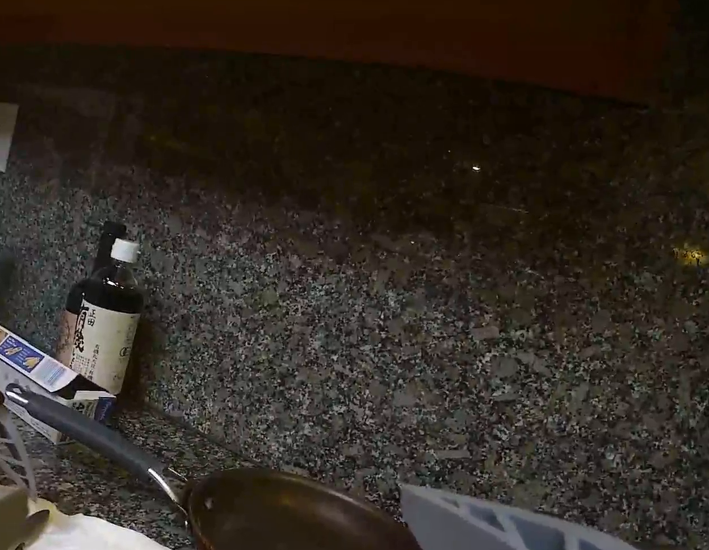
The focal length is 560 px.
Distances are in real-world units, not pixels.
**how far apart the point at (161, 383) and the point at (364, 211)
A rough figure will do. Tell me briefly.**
~329mm

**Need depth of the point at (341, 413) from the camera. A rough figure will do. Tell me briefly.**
Maybe 581mm.

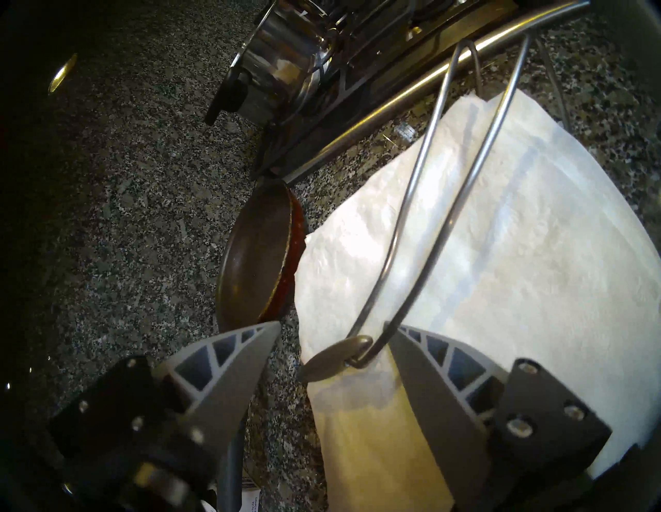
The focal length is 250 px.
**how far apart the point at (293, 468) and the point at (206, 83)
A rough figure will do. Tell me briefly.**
~663mm

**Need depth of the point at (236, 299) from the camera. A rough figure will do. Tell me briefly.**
Maybe 340mm.

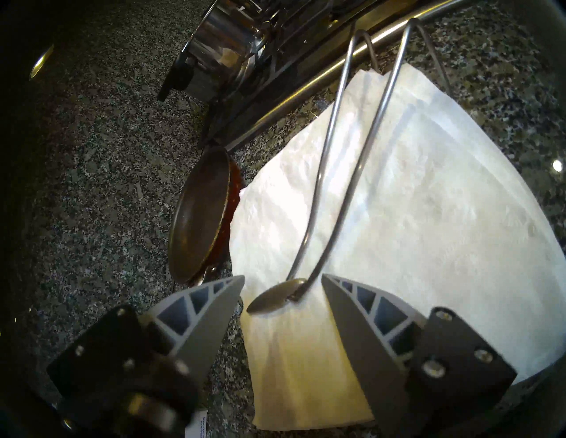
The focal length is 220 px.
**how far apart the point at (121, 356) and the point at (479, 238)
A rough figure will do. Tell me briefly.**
~122mm

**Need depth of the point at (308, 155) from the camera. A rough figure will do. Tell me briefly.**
Maybe 141mm.

